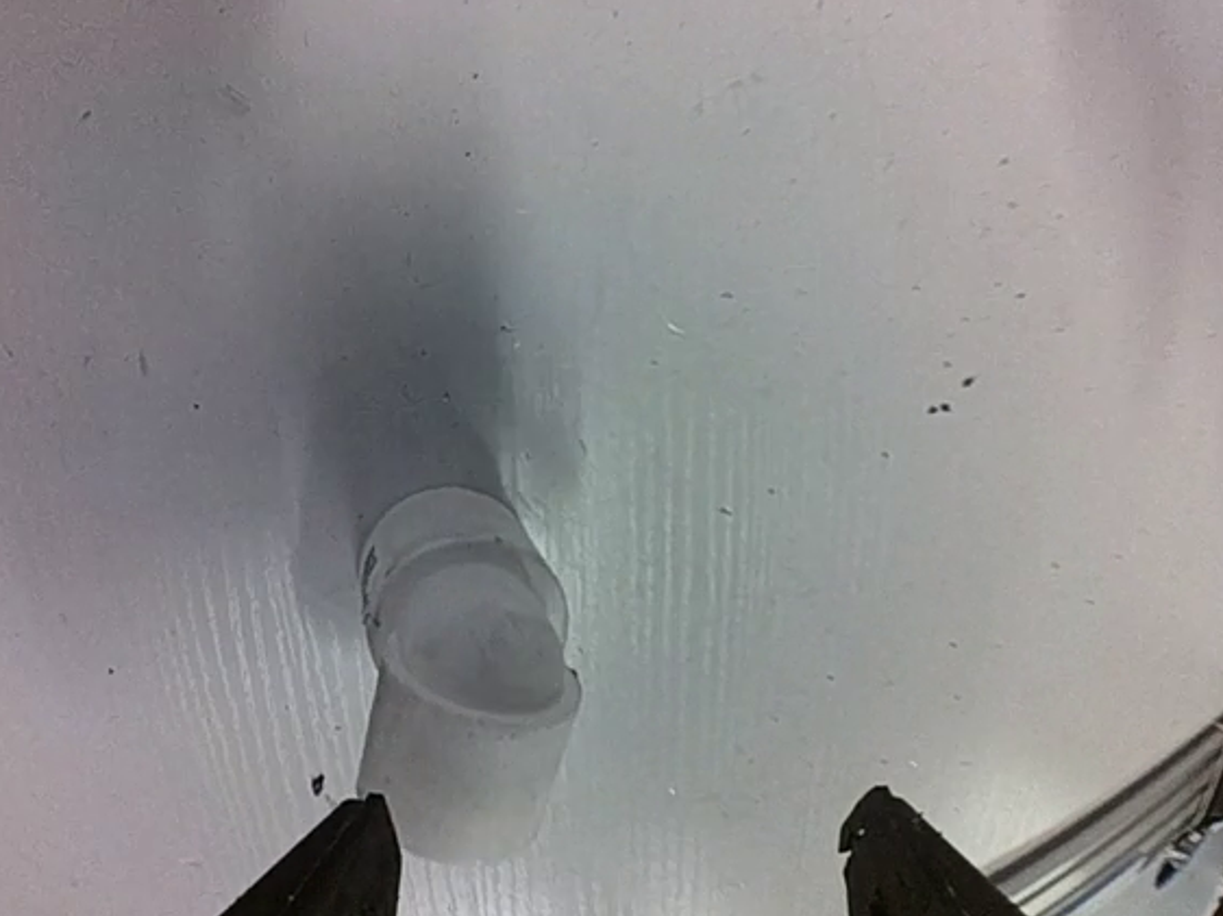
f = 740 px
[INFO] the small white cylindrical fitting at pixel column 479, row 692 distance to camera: 10.7 centimetres
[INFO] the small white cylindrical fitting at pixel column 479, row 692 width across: 3.1 centimetres
